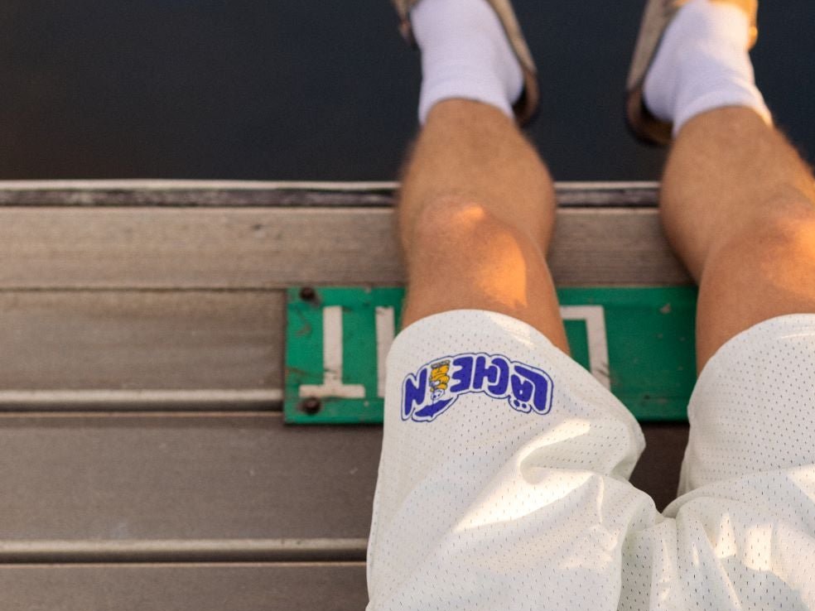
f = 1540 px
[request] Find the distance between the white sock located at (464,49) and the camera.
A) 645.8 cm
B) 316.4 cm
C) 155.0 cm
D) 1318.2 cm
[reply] C) 155.0 cm
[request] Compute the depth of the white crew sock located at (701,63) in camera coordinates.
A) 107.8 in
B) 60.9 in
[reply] B) 60.9 in
